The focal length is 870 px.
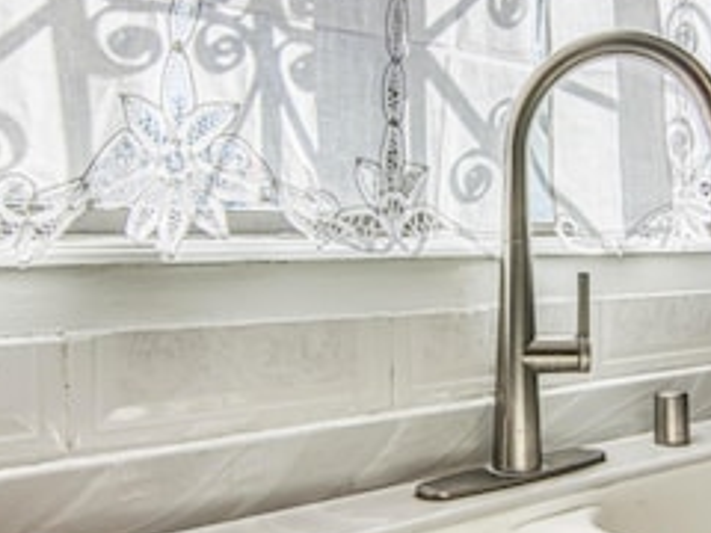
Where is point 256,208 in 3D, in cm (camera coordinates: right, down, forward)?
(-8, -5, 77)

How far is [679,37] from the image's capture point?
96 centimetres

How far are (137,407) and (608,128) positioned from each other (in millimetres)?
546

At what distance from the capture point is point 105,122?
675 millimetres

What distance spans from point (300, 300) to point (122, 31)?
0.89 feet

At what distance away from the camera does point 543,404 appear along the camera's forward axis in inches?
36.7

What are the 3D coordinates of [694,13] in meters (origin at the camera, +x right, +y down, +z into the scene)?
(0.41, -0.30, 0.97)

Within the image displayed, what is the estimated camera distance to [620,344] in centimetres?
101

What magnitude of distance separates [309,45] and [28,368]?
1.10 ft

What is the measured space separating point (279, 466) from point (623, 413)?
1.42ft

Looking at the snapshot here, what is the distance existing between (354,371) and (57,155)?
33 centimetres

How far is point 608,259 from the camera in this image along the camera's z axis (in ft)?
3.30

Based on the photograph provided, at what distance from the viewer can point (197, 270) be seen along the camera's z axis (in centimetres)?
77

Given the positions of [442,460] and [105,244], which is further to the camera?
[442,460]

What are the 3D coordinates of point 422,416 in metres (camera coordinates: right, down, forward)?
(0.07, 0.15, 0.86)

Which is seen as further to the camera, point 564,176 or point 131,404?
point 564,176

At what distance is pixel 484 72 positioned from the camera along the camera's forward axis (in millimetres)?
837

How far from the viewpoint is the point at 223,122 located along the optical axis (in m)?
0.71

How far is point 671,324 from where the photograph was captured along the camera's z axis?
3.46ft

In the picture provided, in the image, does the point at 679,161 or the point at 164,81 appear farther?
the point at 679,161

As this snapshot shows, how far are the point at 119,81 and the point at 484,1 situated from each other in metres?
0.36
